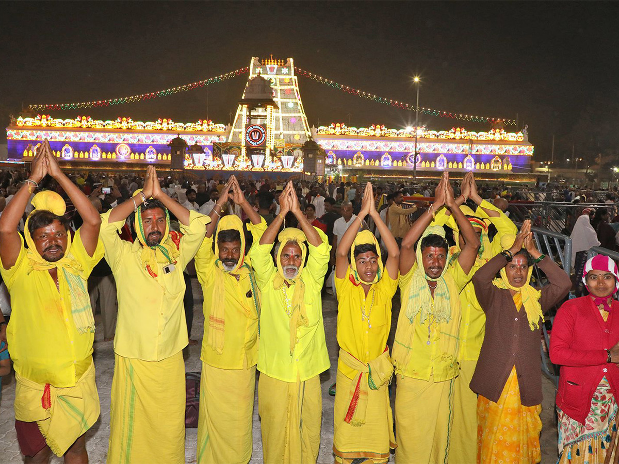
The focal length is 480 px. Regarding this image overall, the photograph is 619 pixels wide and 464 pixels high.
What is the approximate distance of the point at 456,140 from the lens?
165 feet

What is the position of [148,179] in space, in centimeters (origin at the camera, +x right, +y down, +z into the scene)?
(-105, -34, 315)

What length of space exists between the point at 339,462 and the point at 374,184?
2639 centimetres

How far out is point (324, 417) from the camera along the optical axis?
167 inches

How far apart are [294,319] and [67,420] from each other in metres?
1.44

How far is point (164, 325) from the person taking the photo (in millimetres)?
3043

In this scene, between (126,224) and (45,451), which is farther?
(126,224)

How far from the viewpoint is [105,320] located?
228 inches

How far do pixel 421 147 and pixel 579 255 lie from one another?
47621 mm

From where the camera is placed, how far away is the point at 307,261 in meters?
3.19

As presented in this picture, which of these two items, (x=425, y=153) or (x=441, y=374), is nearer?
(x=441, y=374)

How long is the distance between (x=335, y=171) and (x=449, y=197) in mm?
38980

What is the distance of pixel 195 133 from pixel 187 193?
40.4m

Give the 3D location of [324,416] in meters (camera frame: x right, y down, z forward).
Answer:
(0.13, 1.63, 4.27)

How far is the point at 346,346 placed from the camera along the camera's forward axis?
318 centimetres

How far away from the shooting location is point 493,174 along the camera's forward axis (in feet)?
157

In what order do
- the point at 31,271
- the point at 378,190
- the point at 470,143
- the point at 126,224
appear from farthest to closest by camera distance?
the point at 470,143, the point at 378,190, the point at 126,224, the point at 31,271

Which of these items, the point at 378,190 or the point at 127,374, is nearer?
the point at 127,374

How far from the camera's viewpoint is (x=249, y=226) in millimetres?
3809

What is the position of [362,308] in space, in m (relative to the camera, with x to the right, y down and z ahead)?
(0.34, 0.50, 3.15)

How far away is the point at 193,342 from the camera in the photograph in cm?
586

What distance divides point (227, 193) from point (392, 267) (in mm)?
1409

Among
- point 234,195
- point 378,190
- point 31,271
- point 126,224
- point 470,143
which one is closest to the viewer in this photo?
point 31,271
